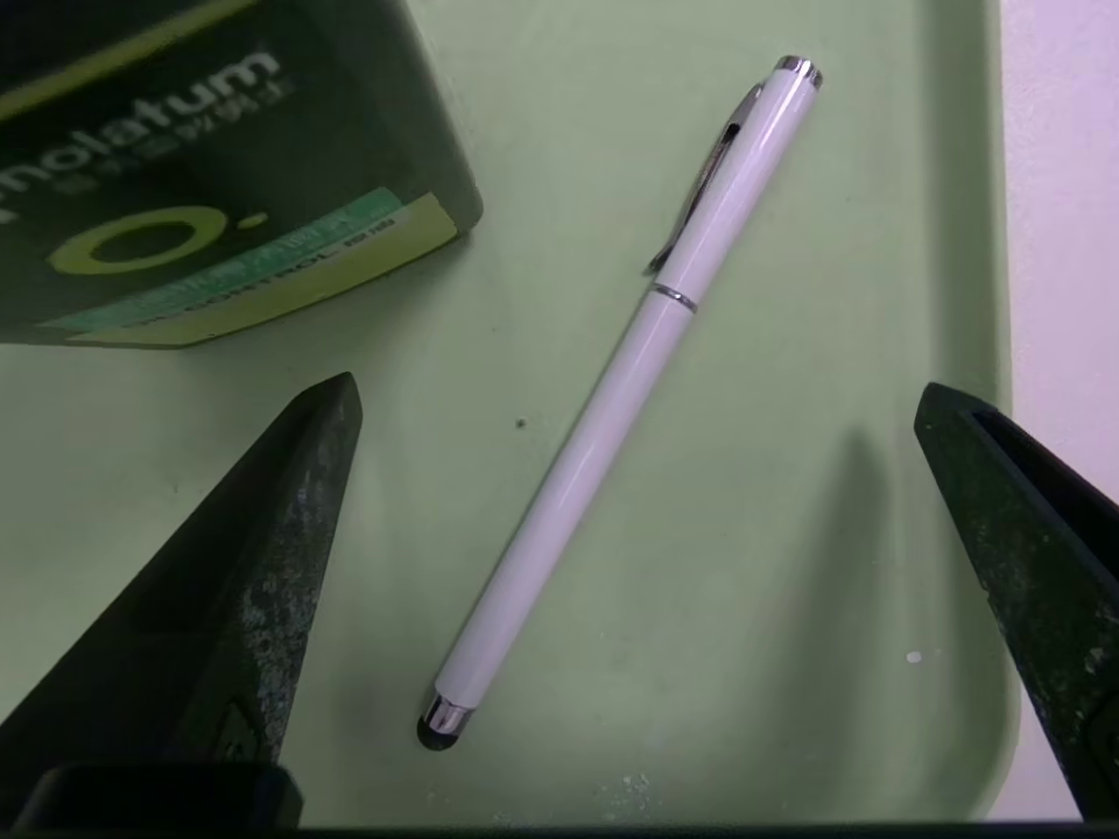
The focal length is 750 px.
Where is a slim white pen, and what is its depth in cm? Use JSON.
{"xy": [610, 432], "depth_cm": 13.6}
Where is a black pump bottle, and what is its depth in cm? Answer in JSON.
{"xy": [134, 174], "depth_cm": 6.0}
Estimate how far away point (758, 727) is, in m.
0.144
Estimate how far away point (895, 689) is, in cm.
14.5
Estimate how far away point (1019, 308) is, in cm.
14.3
